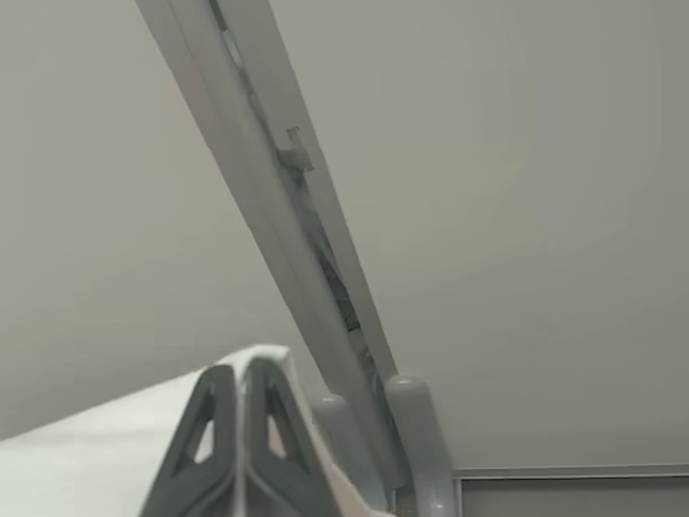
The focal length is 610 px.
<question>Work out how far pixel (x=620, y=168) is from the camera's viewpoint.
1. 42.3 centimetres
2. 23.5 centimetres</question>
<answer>1.</answer>
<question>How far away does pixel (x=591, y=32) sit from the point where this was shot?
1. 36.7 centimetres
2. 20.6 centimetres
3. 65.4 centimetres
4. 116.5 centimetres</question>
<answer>1.</answer>
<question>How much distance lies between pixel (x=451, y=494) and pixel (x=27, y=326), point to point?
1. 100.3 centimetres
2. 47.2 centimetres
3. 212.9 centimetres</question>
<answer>2.</answer>
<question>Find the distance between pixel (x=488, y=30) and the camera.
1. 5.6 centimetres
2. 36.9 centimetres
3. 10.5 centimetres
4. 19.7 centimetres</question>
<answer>2.</answer>
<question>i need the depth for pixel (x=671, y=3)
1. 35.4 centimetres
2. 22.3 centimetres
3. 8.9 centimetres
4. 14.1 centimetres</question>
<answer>1.</answer>
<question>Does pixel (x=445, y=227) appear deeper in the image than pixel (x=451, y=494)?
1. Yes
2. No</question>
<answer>2.</answer>
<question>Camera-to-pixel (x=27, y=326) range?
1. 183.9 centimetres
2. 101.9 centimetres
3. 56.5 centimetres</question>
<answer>3.</answer>
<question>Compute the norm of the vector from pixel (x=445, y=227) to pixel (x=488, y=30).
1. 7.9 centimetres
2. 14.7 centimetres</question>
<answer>2.</answer>
